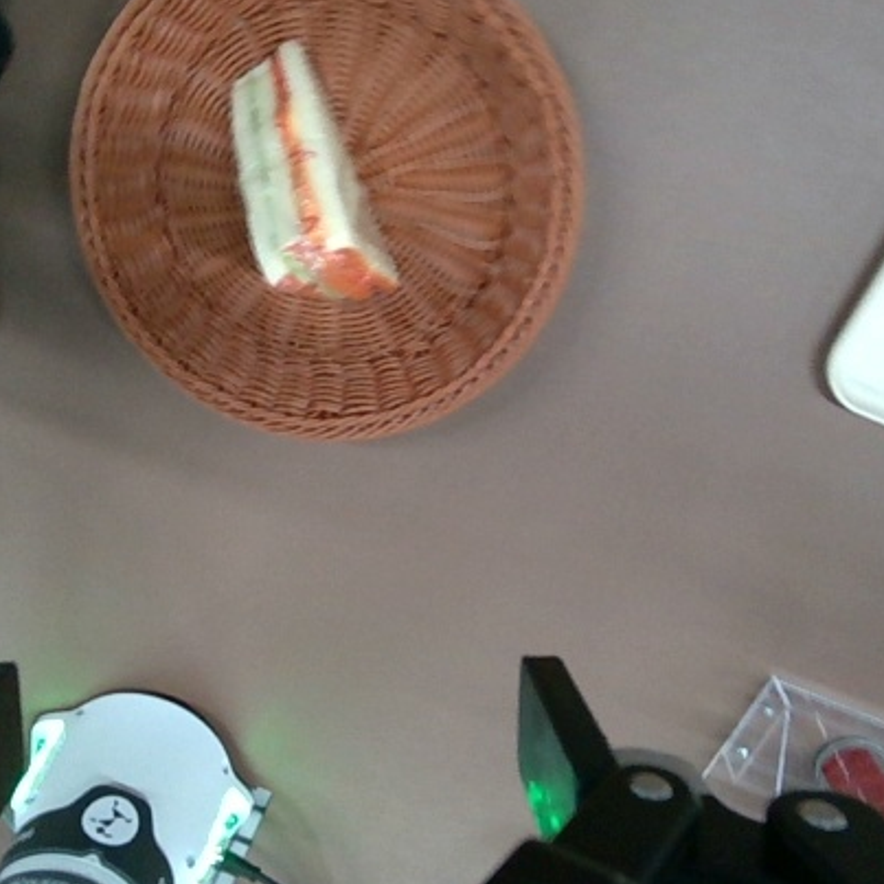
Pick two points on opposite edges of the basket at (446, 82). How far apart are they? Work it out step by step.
Real size ≈ 29.0 cm
Opposite edges: (73, 175), (582, 175)
Size in the image = 582 - 73 = 509 px
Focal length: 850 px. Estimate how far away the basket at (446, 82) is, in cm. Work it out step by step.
Depth = focal length · real size / size in the image = 850 · 29.0 / 509 = 48.4 cm
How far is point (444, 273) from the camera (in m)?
0.535
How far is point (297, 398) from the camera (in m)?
0.547
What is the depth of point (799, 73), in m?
0.487
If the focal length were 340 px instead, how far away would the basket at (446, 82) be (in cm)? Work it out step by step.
Depth = focal length · real size / size in the image = 340 · 29.0 / 509 = 19.4 cm
